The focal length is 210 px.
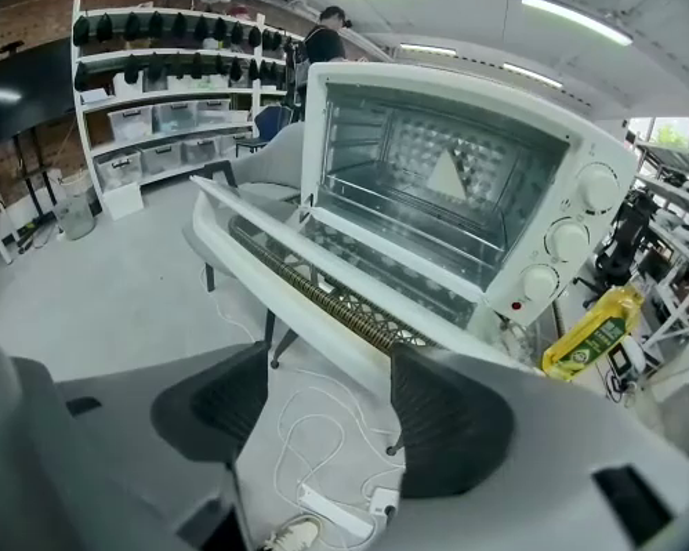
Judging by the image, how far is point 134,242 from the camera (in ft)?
3.80

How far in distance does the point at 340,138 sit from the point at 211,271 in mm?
1013

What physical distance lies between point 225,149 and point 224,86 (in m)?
0.82

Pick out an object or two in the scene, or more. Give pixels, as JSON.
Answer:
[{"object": "white power strip", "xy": [338, 511]}, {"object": "thin wire rack", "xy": [421, 213]}, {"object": "looping white cable", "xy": [296, 431]}, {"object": "yellow plastic bottle", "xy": [588, 337]}, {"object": "long white bar handle", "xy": [296, 305]}]

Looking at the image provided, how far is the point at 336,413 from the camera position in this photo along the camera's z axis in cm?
75.6

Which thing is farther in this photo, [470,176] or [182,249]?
[182,249]

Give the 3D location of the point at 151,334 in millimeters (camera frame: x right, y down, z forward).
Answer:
(-927, 325, 782)

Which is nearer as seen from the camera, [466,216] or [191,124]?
[466,216]

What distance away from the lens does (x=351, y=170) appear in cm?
40.8

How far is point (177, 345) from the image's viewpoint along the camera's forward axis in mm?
791

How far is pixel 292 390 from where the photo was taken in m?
0.79

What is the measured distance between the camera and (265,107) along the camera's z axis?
2.21 metres

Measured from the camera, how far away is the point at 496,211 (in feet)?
1.31

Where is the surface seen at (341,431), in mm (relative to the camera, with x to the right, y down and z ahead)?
(-3, 590, 713)

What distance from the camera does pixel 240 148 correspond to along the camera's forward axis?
2366 mm

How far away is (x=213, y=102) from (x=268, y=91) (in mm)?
906

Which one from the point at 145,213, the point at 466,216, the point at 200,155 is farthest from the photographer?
the point at 200,155

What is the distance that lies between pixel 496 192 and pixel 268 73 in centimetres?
327.7
